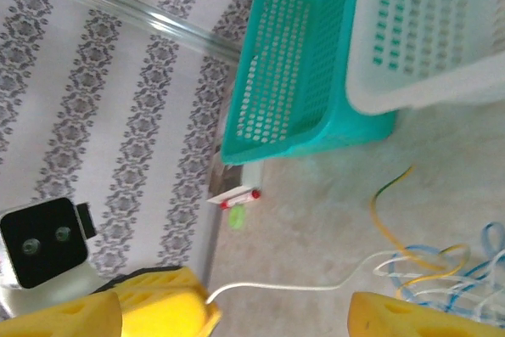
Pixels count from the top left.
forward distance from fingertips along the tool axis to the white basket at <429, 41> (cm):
22
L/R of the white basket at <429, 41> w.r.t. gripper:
right
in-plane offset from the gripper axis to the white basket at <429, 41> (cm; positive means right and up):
[16, 6]
